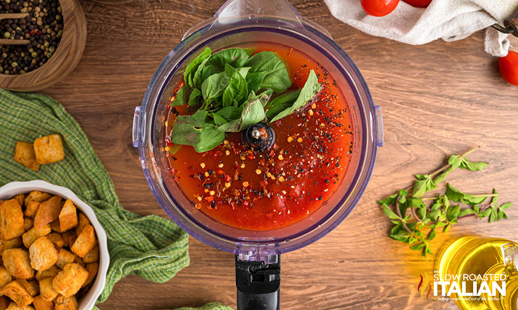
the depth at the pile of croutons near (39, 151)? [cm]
46.4 centimetres
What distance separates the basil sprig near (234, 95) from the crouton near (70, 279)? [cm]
20.7 centimetres
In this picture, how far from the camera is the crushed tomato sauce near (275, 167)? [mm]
400 millimetres
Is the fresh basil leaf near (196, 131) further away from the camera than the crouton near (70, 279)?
No
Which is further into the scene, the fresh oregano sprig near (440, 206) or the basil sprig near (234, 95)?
The fresh oregano sprig
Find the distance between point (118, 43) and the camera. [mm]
482 millimetres
